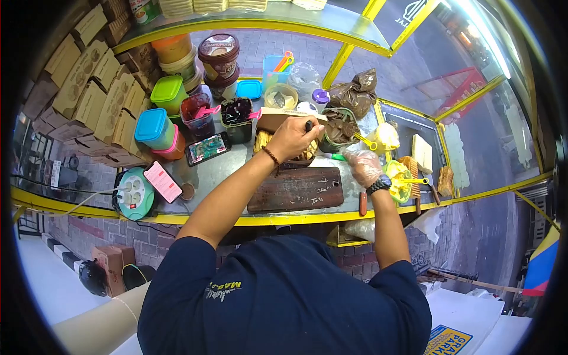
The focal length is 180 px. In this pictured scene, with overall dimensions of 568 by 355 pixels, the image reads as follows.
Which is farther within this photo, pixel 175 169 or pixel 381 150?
pixel 381 150

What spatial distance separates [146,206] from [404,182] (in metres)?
0.94

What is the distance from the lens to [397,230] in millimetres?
382

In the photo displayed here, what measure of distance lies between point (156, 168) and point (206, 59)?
356 mm

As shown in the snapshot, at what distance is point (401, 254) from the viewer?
35.6 cm

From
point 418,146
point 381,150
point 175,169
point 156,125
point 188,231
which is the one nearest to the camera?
point 188,231

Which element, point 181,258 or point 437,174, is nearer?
point 181,258

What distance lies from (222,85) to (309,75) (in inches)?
13.74

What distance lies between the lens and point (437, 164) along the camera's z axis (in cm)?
84.4

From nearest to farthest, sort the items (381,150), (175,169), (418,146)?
(175,169), (381,150), (418,146)

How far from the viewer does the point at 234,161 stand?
603 millimetres

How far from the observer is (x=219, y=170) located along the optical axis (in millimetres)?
588

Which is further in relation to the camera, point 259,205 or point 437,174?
point 437,174

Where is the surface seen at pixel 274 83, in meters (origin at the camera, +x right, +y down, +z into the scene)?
(-0.056, -0.369, 0.615)

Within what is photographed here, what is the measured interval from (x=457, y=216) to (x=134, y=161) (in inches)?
146.09

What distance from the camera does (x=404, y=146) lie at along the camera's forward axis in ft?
2.62

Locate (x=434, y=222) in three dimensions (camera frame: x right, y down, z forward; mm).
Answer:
(985, 278, 920)

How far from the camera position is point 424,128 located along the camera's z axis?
87.1cm

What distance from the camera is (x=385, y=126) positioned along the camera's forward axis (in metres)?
0.65

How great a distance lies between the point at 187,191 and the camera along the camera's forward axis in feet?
1.74

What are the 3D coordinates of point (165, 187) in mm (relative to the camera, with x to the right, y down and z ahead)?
(-385, 20, 472)

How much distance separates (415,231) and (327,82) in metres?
1.78

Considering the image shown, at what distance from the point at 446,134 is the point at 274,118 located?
45.70 inches
